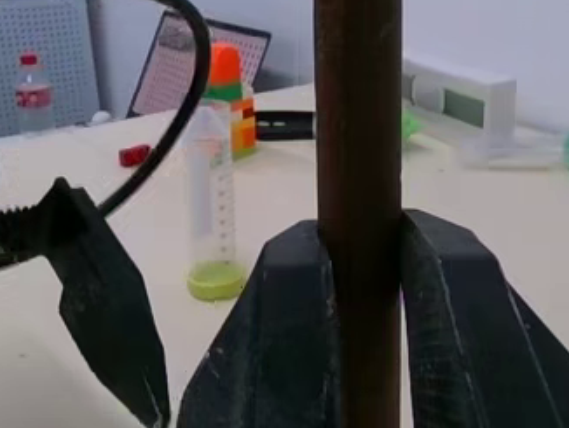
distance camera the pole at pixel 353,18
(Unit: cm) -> About 8.5 cm
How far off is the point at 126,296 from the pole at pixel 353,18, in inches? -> About 4.7 in
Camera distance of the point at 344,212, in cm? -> About 9.3 cm
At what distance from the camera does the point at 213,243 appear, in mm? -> About 432 mm
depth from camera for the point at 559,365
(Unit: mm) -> About 67 mm
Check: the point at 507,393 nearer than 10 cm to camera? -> Yes
